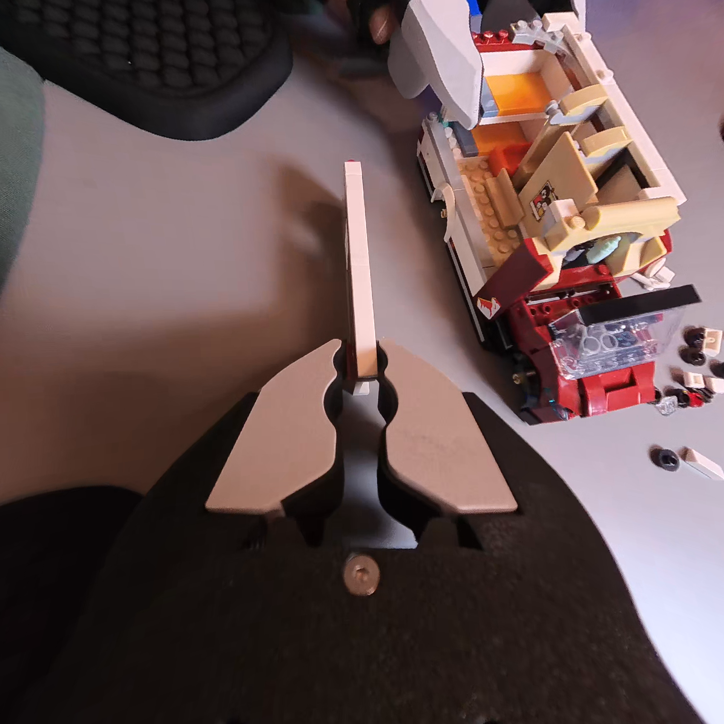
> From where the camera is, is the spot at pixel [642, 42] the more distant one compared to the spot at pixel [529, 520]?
yes
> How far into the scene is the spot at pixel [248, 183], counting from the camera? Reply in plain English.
The camera's distance to the spot at pixel [248, 183] comes out to 18.5 cm.
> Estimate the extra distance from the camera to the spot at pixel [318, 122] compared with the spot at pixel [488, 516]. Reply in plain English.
The camera's distance to the spot at pixel [318, 122] is greater than its distance to the spot at pixel [488, 516] by 14.2 cm.
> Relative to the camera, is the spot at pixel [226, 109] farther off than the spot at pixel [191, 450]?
yes
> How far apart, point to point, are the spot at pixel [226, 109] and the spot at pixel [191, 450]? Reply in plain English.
The distance separating the spot at pixel [226, 109] and the spot at pixel [191, 450] is roughly 21.2 cm.
